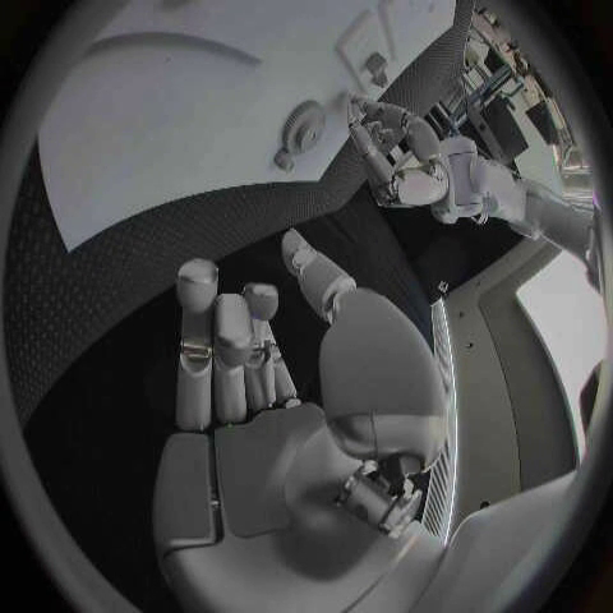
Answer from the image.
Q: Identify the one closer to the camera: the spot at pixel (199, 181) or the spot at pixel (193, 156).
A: the spot at pixel (193, 156)
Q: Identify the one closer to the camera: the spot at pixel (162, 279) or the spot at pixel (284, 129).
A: the spot at pixel (284, 129)
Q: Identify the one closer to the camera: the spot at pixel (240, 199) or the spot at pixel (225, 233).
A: the spot at pixel (240, 199)
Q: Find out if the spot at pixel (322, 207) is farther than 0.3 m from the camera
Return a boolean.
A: true
